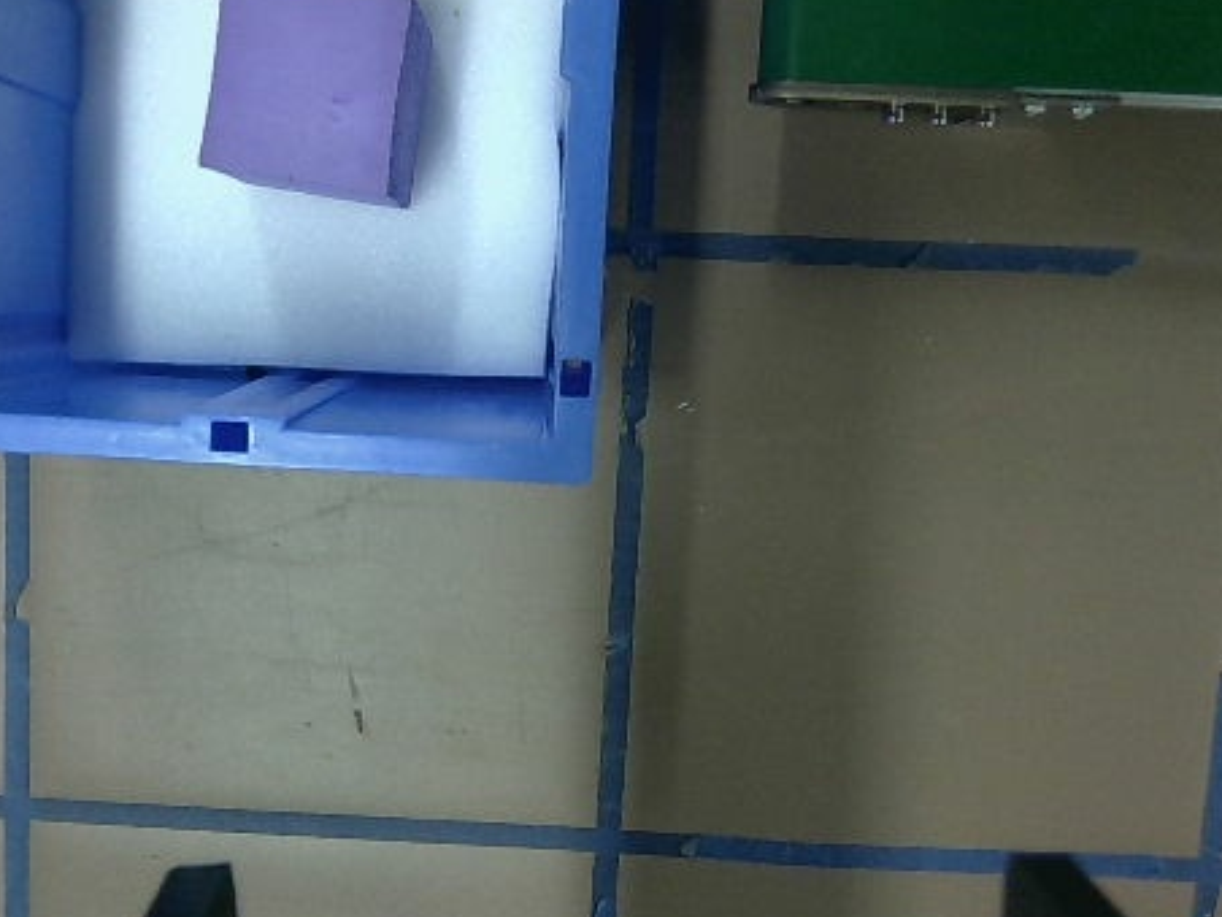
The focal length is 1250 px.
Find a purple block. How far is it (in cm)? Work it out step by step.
Pixel: (323, 60)
Edges: (213, 75), (422, 102)
Apparent size = √((422 − 213)² + (102 − 75)²) = 211 px
True size ≈ 6.5 cm
Depth = focal length × true size / apparent size = 1250 × 6.5 / 211 = 38.5 cm
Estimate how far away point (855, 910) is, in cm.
49.3
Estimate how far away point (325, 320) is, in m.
0.43
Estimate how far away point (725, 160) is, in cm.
45.8
